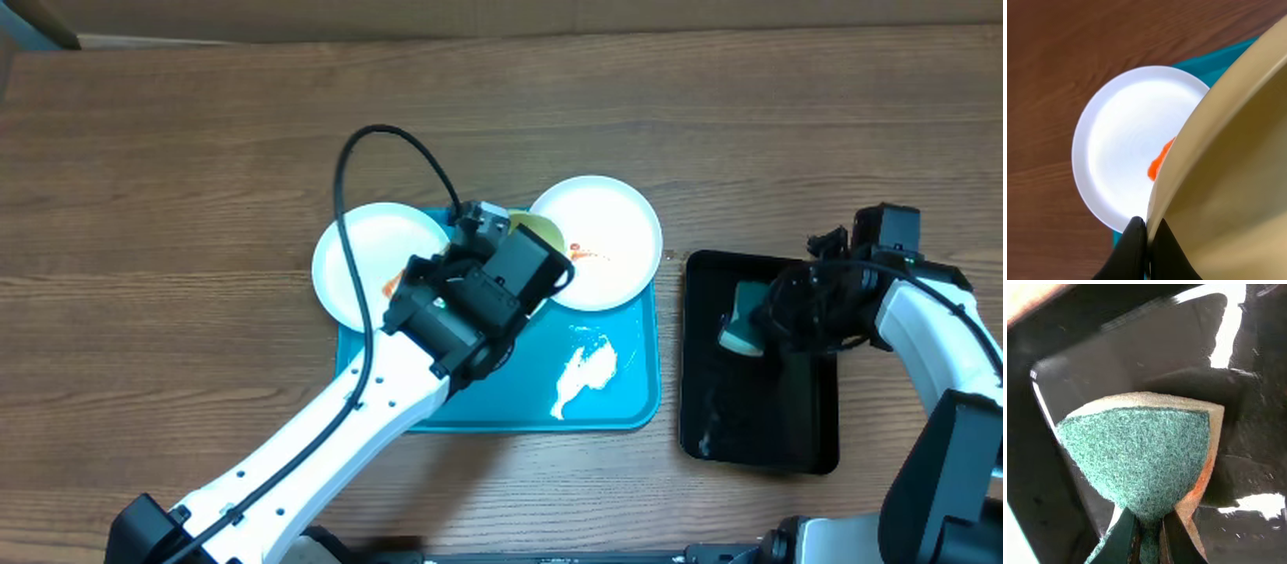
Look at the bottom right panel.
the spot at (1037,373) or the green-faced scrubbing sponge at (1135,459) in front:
the green-faced scrubbing sponge at (1135,459)
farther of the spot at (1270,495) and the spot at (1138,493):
the spot at (1270,495)
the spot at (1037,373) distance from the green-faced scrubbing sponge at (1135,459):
0.106 m
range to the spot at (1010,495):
0.147 m
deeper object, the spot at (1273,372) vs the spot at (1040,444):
the spot at (1040,444)
